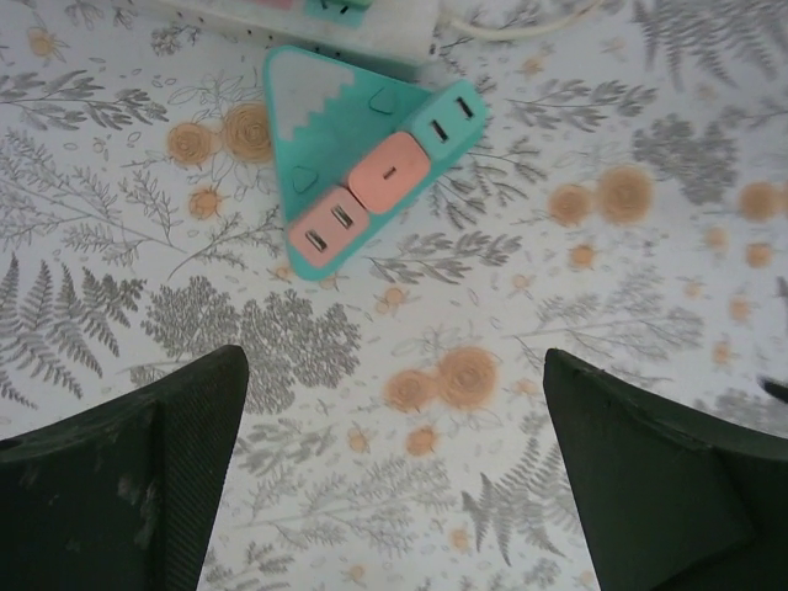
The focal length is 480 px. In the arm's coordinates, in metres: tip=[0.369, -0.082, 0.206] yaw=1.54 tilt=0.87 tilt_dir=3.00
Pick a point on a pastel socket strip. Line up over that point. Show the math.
Pastel socket strip: at (362, 140)
Where the gripper would land: (363, 321)
Error right in the image ~ -0.002 m
Error up in the image ~ 0.109 m
Image right, in the arm's axes = (cos(yaw), sin(yaw)) = (cos(1.54), sin(1.54)) = (0.031, 1.000)
Image up, in the arm's axes = (-sin(yaw), cos(yaw)) = (-1.000, 0.031)
Move = error right * image right + error up * image up = -0.002 * (0.031, 1.000) + 0.109 * (-1.000, 0.031) = (-0.109, 0.001) m
Goal = tip + move = (0.369, -0.082) + (-0.109, 0.001) = (0.260, -0.081) m
Length of the move = sqrt((-0.109)**2 + 0.001**2) = 0.109 m
Lined up before moving (within 0.02 m)? 0.109 >= 0.02, so no
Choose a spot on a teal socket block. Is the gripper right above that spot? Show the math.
Teal socket block: at (333, 110)
Where the gripper would land: (363, 321)
Error right in the image ~ -0.020 m
Error up in the image ~ 0.124 m
Image right, in the arm's axes = (cos(yaw), sin(yaw)) = (cos(1.54), sin(1.54)) = (0.031, 1.000)
Image up, in the arm's axes = (-sin(yaw), cos(yaw)) = (-1.000, 0.031)
Move = error right * image right + error up * image up = -0.020 * (0.031, 1.000) + 0.124 * (-1.000, 0.031) = (-0.125, -0.016) m
Goal = tip + move = (0.369, -0.082) + (-0.125, -0.016) = (0.244, -0.098) m
Length of the move = sqrt((-0.125)**2 + (-0.016)**2) = 0.126 m
Lined up (within 0.02 m)? 0.126 >= 0.02, so no
